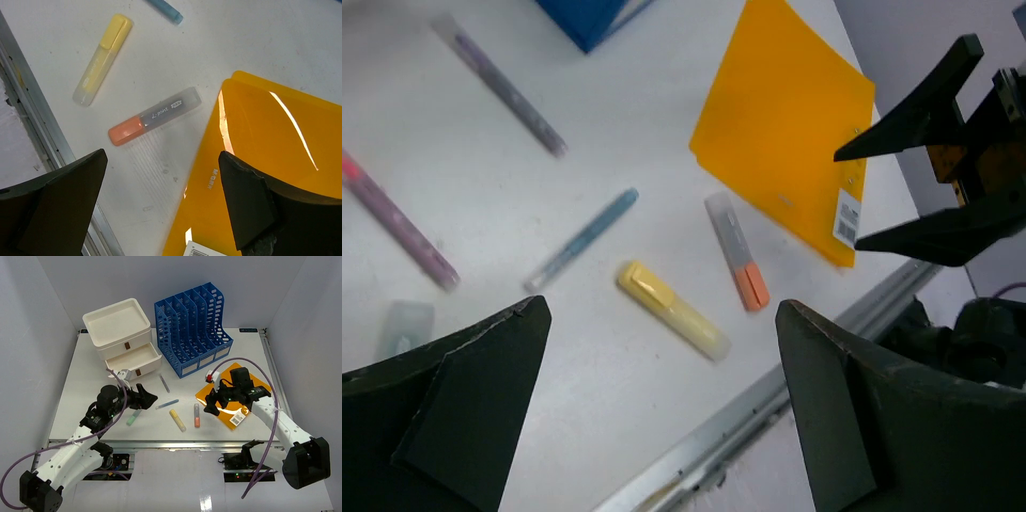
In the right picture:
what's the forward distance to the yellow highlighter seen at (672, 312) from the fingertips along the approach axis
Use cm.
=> 10.1 cm
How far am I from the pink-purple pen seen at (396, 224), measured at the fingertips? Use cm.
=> 19.1 cm
